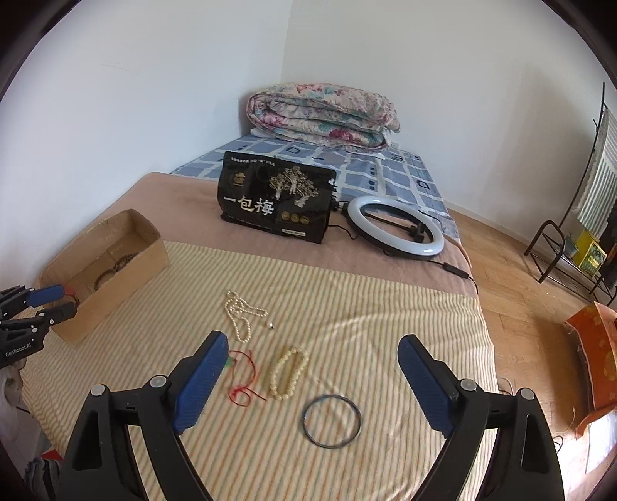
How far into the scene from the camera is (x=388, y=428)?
0.235 metres

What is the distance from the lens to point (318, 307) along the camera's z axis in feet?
1.177

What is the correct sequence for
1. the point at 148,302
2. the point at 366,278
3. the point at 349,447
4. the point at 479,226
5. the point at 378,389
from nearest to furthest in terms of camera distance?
1. the point at 349,447
2. the point at 378,389
3. the point at 148,302
4. the point at 366,278
5. the point at 479,226

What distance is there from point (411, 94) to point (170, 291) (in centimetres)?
161.4

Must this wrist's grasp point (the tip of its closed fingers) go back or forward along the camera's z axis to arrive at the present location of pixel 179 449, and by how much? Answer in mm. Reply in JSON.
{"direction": "back", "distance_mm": 89}

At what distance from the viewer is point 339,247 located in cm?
47.7

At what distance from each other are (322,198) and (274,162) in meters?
0.116

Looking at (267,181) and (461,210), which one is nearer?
(267,181)

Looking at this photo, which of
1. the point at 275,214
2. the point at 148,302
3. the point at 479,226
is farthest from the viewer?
the point at 479,226

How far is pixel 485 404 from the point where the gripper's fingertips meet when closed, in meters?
0.096

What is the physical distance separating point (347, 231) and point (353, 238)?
0.085 ft

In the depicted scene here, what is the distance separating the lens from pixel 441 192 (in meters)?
1.480

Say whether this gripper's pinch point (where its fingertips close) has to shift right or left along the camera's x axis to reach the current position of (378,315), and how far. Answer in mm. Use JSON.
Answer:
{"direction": "right", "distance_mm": 106}

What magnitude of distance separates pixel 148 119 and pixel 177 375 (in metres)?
0.826

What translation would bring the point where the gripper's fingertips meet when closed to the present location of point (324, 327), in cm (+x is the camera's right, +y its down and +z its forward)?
(1.9, 4.9, 20.4)

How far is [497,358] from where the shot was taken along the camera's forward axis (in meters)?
0.665

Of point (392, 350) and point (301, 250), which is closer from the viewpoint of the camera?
point (392, 350)

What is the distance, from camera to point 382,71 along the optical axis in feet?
3.439

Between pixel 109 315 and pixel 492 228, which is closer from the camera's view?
pixel 109 315

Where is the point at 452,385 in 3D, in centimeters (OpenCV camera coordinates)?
(4.9, 4.1, 6.4)

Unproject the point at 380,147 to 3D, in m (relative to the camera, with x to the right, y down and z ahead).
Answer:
(0.336, -0.584, 1.012)

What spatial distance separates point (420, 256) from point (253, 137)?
1047 mm

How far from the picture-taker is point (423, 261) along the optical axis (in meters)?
0.479

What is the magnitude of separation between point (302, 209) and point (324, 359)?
10.68 inches

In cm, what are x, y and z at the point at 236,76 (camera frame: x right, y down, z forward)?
(-35.3, -92.1, 81.9)

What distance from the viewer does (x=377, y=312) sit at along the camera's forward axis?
0.362 m

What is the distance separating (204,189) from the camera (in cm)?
58.5
